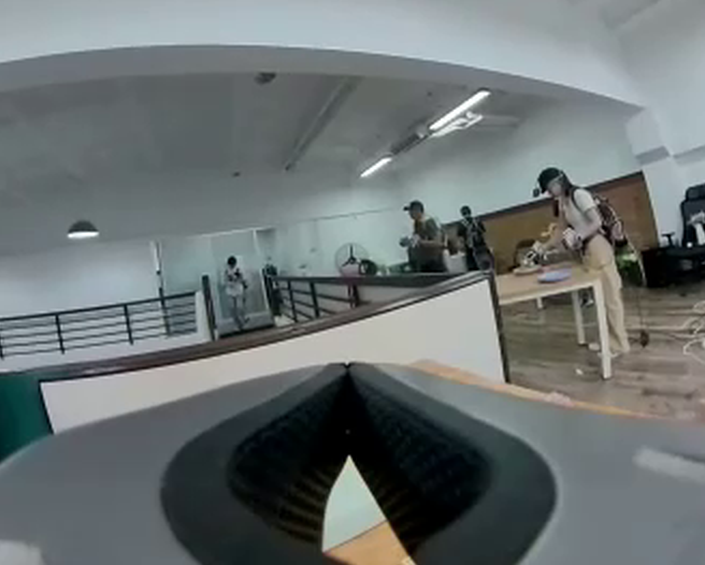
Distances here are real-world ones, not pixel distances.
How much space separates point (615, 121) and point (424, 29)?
3.511m

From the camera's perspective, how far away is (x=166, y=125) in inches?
128.68

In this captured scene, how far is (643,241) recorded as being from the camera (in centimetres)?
340.5

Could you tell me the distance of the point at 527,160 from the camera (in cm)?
427.0

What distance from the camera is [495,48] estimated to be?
164.9 centimetres

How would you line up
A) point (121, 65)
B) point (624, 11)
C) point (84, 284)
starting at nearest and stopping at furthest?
point (121, 65) → point (624, 11) → point (84, 284)

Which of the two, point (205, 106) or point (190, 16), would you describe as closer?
point (190, 16)

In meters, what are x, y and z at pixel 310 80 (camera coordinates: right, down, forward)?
(-0.479, -2.209, 3.101)

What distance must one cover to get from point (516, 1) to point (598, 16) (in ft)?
6.187

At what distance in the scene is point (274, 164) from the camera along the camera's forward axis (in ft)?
16.529

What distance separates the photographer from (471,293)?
4.621ft

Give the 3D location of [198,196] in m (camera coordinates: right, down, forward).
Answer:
(-2.504, -1.319, 4.830)

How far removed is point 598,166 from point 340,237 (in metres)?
3.954

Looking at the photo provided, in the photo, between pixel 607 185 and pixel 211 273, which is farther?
pixel 211 273

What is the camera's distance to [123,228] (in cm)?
448.8

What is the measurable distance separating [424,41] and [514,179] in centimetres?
373.0

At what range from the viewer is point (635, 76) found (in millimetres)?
2656

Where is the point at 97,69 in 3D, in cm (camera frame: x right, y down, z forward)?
(-104.5, -79.9, 92.0)

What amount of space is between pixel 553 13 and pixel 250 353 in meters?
3.521

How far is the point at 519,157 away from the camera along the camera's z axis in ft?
14.303

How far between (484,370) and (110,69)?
6.834 ft

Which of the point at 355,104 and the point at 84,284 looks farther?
the point at 84,284

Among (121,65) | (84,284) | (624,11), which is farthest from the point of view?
(84,284)
